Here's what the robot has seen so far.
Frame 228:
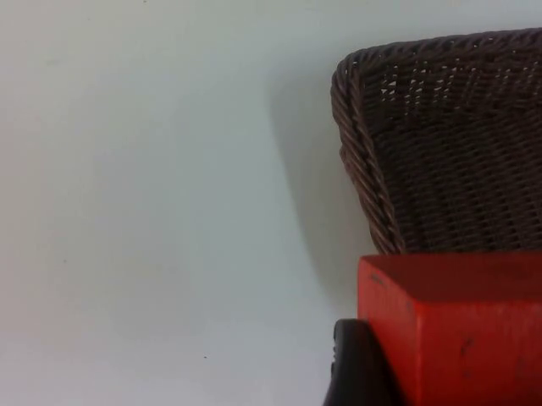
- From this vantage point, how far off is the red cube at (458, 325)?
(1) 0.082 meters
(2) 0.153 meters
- 1
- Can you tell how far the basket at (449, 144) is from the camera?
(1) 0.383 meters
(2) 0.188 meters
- 1
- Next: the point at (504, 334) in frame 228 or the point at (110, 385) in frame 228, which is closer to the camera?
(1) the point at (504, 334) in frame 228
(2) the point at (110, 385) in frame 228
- 1
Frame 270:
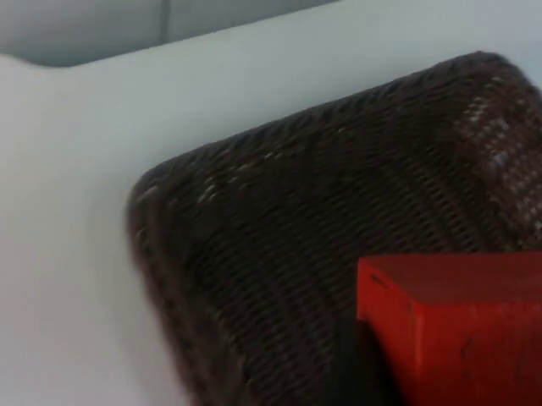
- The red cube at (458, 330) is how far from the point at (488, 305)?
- 0.006 meters
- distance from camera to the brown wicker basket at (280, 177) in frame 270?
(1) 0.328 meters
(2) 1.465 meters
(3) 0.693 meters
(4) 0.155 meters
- 1
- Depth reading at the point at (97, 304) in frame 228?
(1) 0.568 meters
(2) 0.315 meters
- 2
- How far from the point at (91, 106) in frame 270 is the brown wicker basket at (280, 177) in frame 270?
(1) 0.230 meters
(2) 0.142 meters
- 2
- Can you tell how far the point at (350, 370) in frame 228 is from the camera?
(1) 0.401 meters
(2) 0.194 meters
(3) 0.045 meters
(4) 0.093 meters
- 4
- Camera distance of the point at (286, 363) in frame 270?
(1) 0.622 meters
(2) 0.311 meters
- 2
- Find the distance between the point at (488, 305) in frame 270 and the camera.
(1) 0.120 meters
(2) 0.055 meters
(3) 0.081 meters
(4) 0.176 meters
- 3
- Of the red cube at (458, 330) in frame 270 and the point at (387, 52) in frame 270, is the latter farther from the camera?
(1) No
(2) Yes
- 2
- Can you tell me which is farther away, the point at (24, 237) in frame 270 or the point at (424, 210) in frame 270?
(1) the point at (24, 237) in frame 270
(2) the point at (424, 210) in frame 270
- 2
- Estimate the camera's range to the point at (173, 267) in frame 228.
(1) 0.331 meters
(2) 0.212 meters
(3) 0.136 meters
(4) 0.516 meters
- 1
